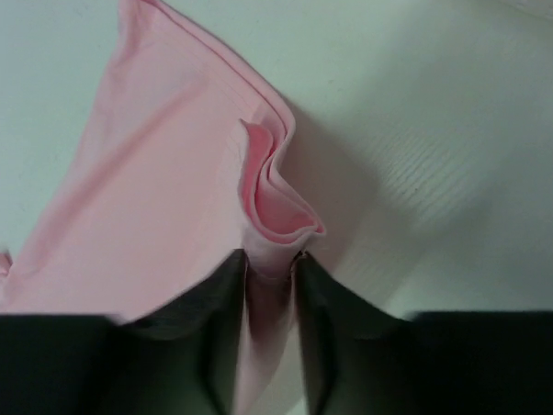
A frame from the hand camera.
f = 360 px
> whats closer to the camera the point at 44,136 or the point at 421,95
the point at 421,95
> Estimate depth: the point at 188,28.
0.253 m
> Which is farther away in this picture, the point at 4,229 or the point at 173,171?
the point at 4,229
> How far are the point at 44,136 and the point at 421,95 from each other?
0.380 m
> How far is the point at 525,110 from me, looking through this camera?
0.153 m
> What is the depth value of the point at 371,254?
0.195 m
